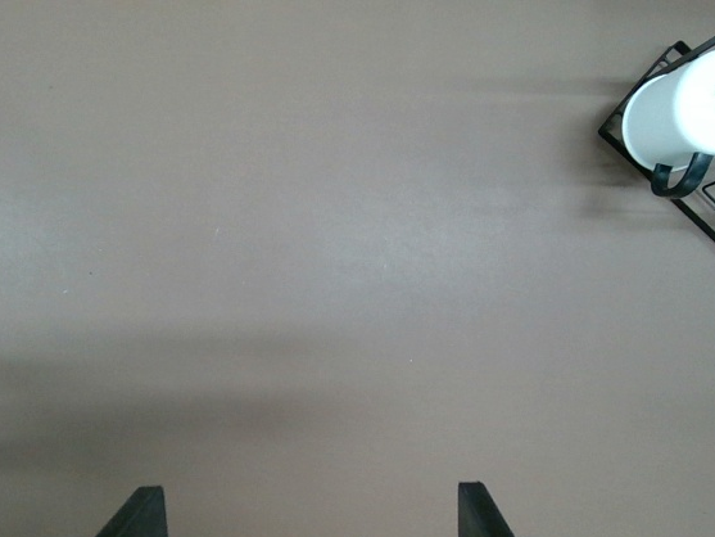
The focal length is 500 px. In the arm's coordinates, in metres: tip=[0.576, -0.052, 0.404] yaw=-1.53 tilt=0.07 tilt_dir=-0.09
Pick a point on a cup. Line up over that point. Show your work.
Cup: at (691, 114)
Going straight down, the gripper lands at: (331, 346)
Error right in the picture ≈ 0.305 m
Error up in the picture ≈ 0.208 m
Picture right, in the arm's axes = (cos(yaw), sin(yaw)) = (cos(-1.53), sin(-1.53)) = (0.041, -0.999)
Picture up, in the arm's axes = (-sin(yaw), cos(yaw)) = (0.999, 0.041)
Move = error right × picture right + error up × picture up = 0.305 × (0.041, -0.999) + 0.208 × (0.999, 0.041) = (0.220, -0.296) m
New position = tip + move = (0.576, -0.052) + (0.220, -0.296) = (0.796, -0.348) m
Length of the move = √(0.220² + (-0.296)²) = 0.369 m
Lined up to begin with (within 0.02 m)? 0.369 ≥ 0.02, so no
